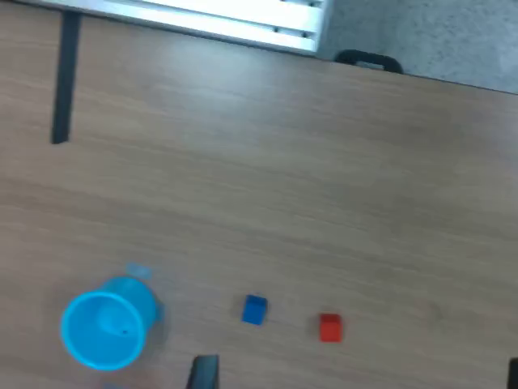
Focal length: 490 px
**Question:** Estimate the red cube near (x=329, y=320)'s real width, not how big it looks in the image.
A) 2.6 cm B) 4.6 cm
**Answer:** A

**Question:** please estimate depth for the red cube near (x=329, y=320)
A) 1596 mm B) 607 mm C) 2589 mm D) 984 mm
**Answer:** B

